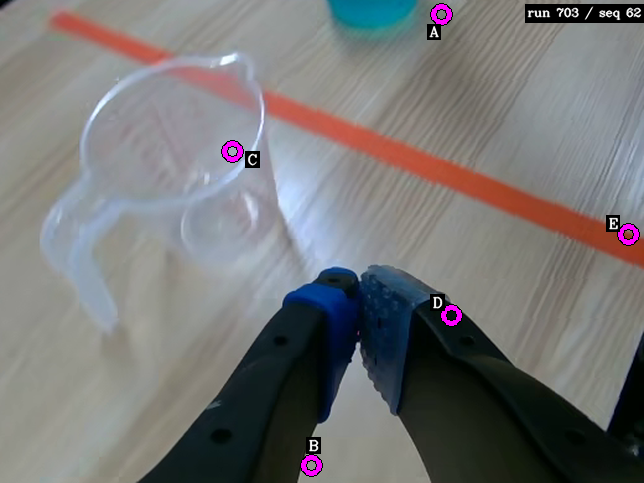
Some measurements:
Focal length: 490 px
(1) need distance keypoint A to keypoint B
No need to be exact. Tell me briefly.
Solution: Looks like 353 mm.
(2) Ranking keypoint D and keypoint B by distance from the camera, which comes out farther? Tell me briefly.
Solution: Keypoint B, by depth.
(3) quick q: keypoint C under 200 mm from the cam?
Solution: No.
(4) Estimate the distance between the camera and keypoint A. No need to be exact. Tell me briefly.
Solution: About 401 mm.
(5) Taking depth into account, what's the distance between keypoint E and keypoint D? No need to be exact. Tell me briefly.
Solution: roughly 236 mm
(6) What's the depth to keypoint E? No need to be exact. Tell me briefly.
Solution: Maybe 280 mm.
